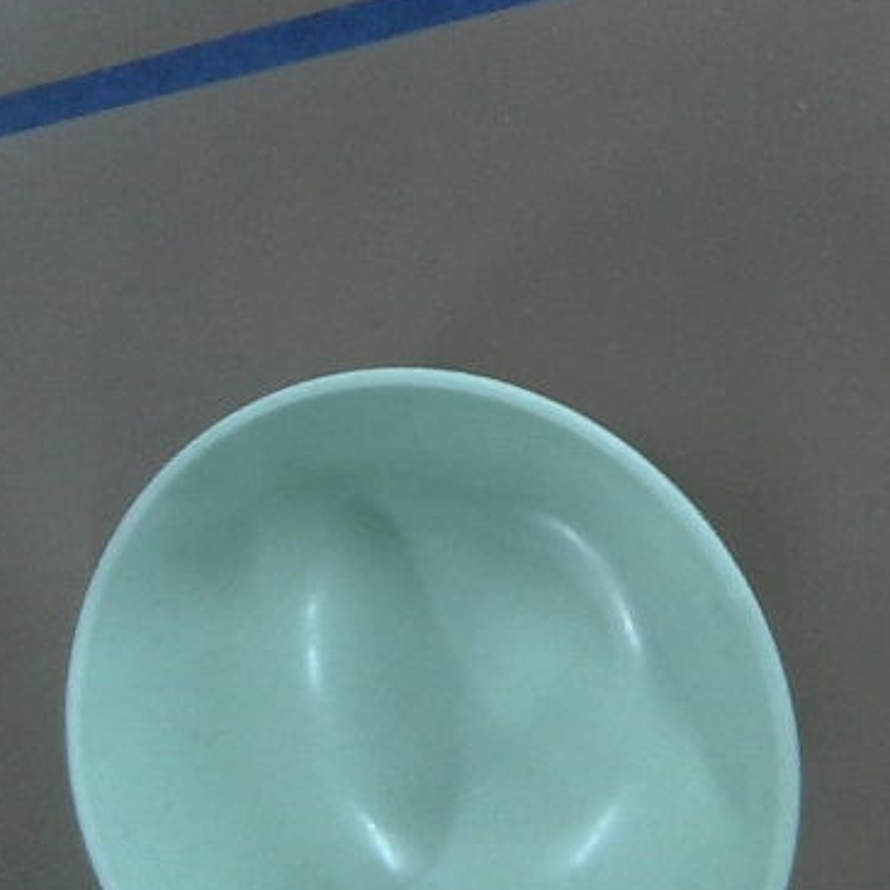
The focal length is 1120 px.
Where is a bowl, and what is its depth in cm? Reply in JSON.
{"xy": [421, 660], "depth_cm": 24.4}
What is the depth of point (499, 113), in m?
0.250
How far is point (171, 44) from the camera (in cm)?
26.8
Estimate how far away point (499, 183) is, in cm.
25.0
